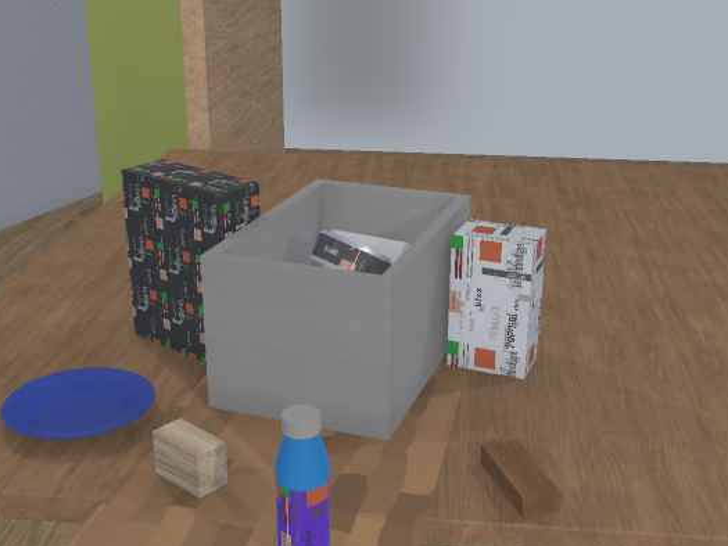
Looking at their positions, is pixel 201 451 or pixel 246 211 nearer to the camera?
pixel 201 451

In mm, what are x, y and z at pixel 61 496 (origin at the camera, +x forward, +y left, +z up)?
(889, 271, -201)

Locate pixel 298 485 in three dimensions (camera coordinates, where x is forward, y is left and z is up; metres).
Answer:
(0.751, 0.050, -0.162)

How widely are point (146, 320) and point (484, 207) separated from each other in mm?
722

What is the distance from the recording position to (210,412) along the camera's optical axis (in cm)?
102.8

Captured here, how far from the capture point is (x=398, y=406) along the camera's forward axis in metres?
0.994

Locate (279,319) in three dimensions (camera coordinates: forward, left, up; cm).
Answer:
(97.1, 8.3, -4.6)

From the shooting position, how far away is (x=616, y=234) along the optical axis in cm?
156.8

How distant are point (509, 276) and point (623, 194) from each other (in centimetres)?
79.6

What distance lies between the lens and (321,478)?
75.6 cm

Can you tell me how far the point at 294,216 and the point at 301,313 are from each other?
0.729 ft

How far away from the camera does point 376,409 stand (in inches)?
38.10

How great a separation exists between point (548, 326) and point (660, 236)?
0.427 metres

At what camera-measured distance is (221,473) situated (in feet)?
2.933

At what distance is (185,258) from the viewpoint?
3.619 feet

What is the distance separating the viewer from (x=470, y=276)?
1081 millimetres

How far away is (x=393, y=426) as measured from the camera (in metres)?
0.984

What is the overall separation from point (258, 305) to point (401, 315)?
0.466 ft

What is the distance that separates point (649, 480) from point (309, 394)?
33.7 centimetres
